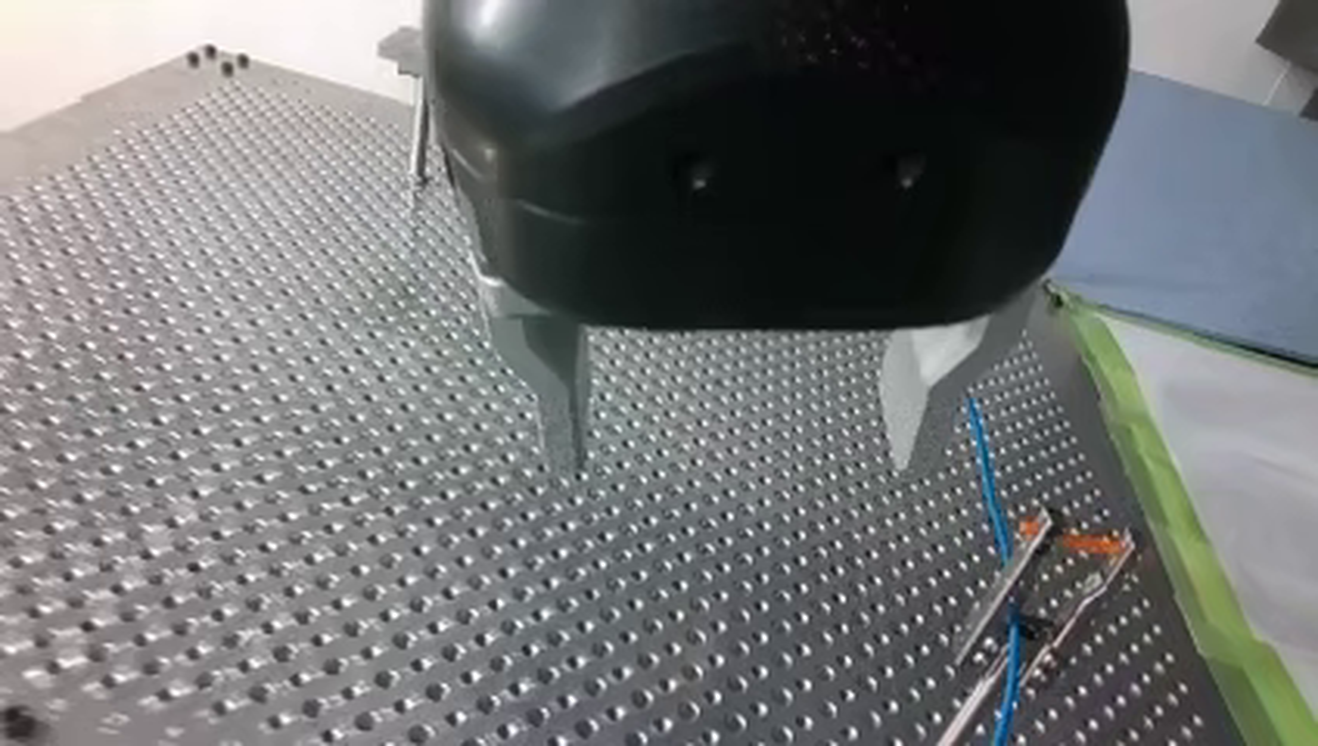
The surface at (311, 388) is 0 mm above the table.
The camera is 314 mm above the table.
